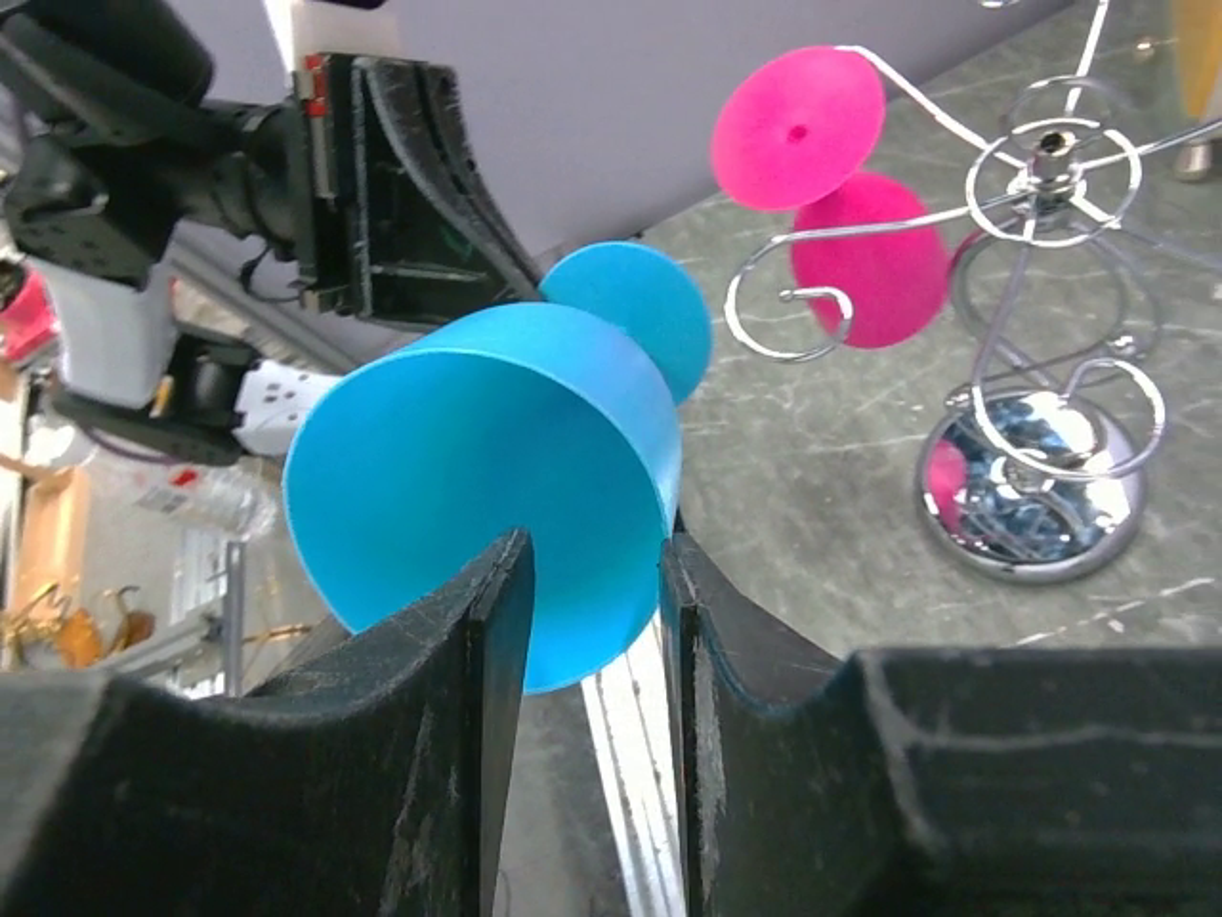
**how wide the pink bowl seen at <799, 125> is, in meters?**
0.077m

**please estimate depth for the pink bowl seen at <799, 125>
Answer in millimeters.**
322mm

